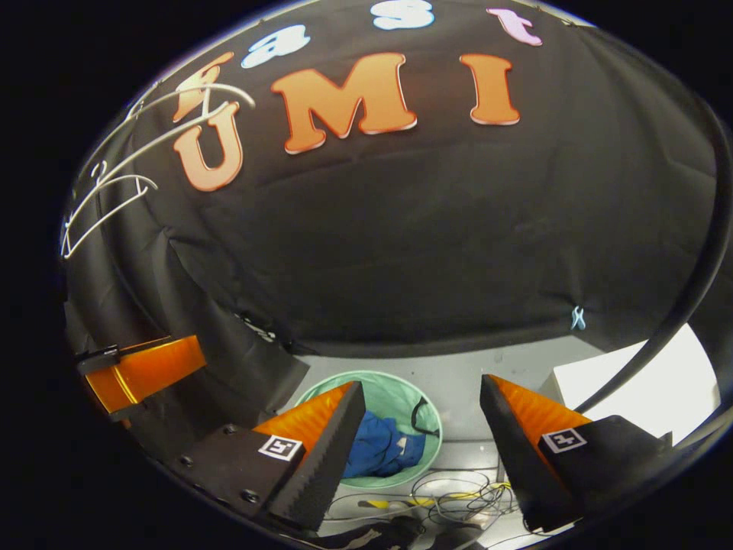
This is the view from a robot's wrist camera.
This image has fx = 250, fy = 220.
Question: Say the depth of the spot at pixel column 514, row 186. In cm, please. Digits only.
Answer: 55.8

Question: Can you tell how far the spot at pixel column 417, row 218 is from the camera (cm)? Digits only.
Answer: 68.1

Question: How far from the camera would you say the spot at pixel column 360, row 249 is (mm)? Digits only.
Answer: 779

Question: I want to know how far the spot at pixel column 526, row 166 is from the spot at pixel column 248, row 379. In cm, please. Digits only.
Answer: 150.8

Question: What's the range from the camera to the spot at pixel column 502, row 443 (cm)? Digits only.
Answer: 7.8

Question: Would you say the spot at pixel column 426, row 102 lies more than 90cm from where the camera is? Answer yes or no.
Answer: No

